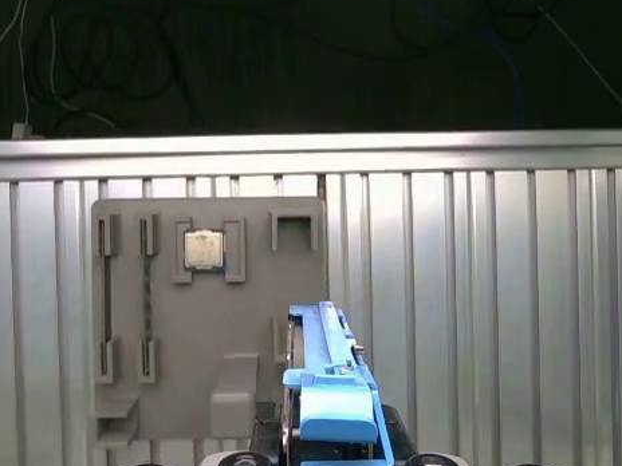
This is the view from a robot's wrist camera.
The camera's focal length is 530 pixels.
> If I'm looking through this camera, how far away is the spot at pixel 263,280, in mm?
478 mm
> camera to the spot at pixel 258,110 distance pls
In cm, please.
131.6 cm
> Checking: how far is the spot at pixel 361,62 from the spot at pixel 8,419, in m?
1.121 m
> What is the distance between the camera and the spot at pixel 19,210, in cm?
47.2 cm
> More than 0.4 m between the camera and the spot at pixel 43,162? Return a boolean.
true
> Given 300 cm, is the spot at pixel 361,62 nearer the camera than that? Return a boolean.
true
